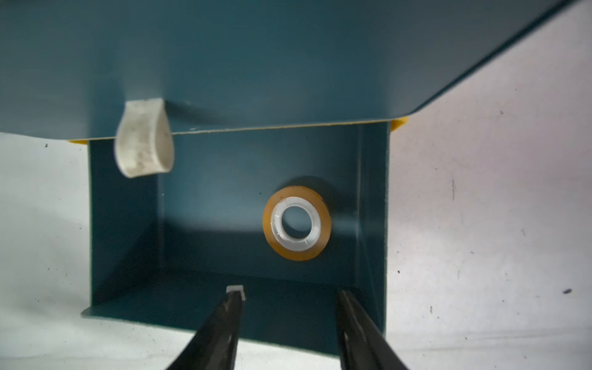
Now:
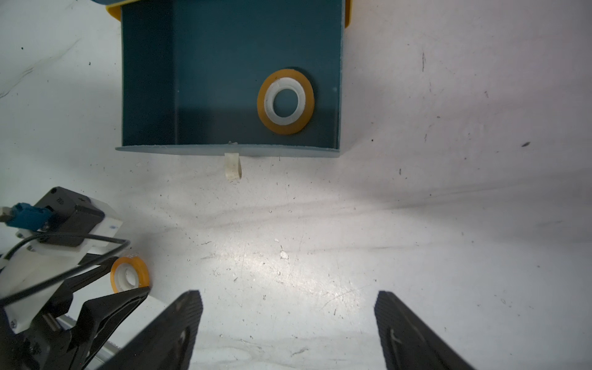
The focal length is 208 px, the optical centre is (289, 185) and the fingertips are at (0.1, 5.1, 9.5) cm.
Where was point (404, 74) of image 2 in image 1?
[433, 201]
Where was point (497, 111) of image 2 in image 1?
[536, 252]
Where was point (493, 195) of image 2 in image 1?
[535, 343]
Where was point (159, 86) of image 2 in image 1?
[138, 201]
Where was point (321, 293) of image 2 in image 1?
out of view
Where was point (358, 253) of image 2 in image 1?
out of view
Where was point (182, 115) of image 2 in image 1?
[168, 225]
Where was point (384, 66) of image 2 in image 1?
[410, 189]
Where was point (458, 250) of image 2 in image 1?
out of view
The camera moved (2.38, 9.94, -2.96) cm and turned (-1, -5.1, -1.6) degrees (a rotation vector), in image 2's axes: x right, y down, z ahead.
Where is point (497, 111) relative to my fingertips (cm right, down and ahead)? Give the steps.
Same point in image 1: (536, 252)
Lens distortion: small
Corrected for the turn = (536, 252) rotated by (1, 5.1, 1.6) degrees = (582, 264)
Disparity in y = 264 − 111 = 153 px
Pixels from centre = 264 − 185 = 79 px
Depth = (focal length × move down − pixels from centre × move ahead) / disparity = (208 × 9.94 − 79 × (-2.96)) / 153 = (2067.52 − (-233.84)) / 153 = 2301.36 / 153 = 15.0 cm
Right of the camera ≈ 15.1 cm
Down from the camera ≈ -5.0 cm
Offset = (right, down, depth) − fingertips = (15.1, -5.0, 15.0) − (0.1, 5.1, 9.5) = (15.0, -10.1, 5.5) cm
Would closing now pinch that exact spot? no
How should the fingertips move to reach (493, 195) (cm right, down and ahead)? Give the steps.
Same point in image 1: (535, 343)
Lens distortion: small
Corrected for the turn = (535, 343) rotated by (1, 5.1, 1.6) degrees = (575, 364)
Disparity in y = 364 − 195 = 169 px
Pixels from centre = 364 − 185 = 179 px
Depth = (focal length × move down − pixels from centre × move ahead) / disparity = (208 × 9.94 − 179 × (-2.96)) / 169 = (2067.52 − (-529.84)) / 169 = 2597.36 / 169 = 15.4 cm
Right of the camera = (x − centre x) × depth / focal length = (493 − 289) × 15.4 / 208 = 15.1 cm
Down from the camera = (y − centre y) × depth / focal length = (195 − 185) × 15.4 / 208 = 0.7 cm
Offset = (right, down, depth) − fingertips = (15.1, 0.7, 15.4) − (0.1, 5.1, 9.5) = (15.0, -4.4, 5.9) cm
Would closing now pinch that exact spot? no
